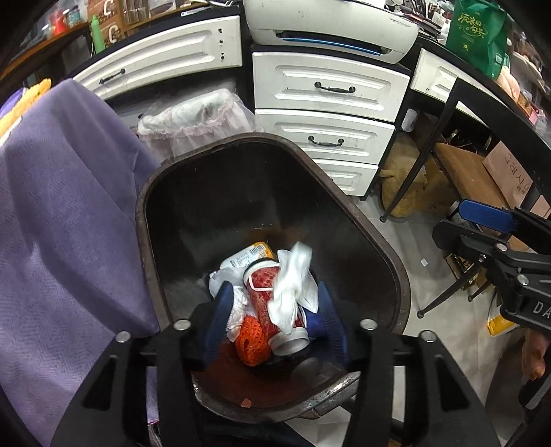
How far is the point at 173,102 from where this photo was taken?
1.735 ft

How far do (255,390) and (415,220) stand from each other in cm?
98.7

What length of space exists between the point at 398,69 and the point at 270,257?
0.605 meters

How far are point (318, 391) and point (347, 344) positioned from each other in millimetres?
85

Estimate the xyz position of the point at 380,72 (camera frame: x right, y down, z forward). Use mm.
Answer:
(274, -418, 387)

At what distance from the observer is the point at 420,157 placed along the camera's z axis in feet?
1.722

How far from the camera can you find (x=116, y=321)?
0.327 feet

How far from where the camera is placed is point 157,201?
23.1 centimetres

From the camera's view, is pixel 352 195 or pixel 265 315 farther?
pixel 352 195

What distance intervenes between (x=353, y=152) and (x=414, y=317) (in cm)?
64.6

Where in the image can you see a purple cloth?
[69,206]

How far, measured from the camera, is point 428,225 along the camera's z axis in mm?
836

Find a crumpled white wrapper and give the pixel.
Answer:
[293, 285]

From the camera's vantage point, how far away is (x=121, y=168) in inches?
8.29

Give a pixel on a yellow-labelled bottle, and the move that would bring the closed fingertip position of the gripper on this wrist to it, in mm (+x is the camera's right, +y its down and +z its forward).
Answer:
(255, 252), offset (-44, 12, 312)

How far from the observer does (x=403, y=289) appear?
15.5 centimetres

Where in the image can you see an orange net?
(251, 340)

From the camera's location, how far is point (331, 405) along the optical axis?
0.114 meters

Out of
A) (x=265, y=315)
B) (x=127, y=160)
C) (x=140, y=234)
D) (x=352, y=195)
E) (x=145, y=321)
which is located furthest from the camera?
(x=352, y=195)

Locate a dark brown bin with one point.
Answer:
(386,240)

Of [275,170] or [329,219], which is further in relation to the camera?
[275,170]

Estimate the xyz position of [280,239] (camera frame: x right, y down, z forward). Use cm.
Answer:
(0.9, 1.7, 41.6)
